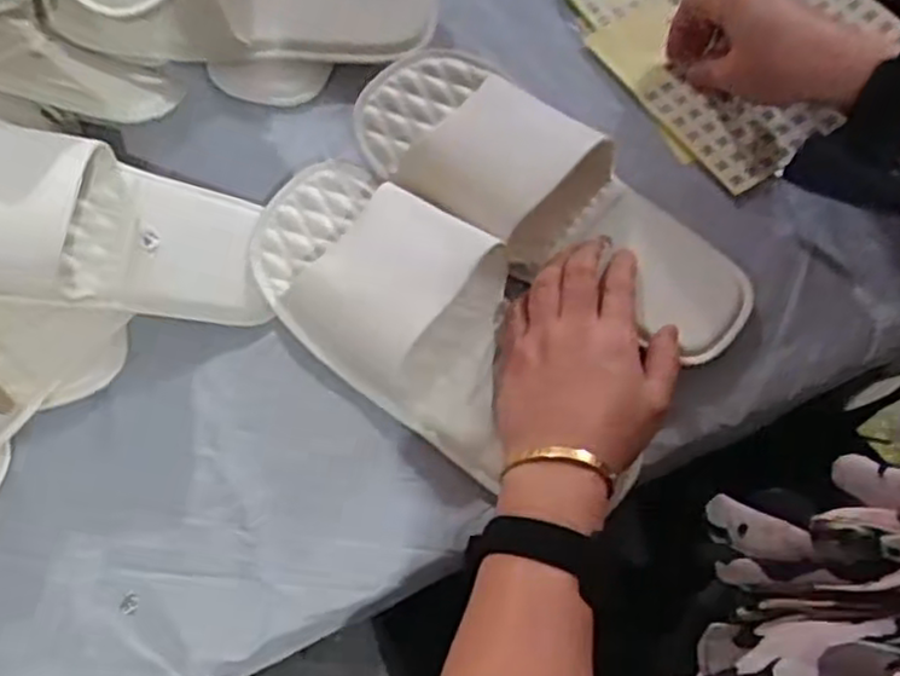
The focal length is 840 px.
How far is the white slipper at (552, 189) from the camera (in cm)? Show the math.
Edges: (378, 74), (739, 333)
Physical span across the line of sight ~ 27.6 cm
Span in pixels = sqrt((739 - 378)**2 + (333 - 74)**2) = 444 px
Distance from the camera = focal length * physical span / span in pixels = 840 * 27.6 / 444 = 52.2 cm
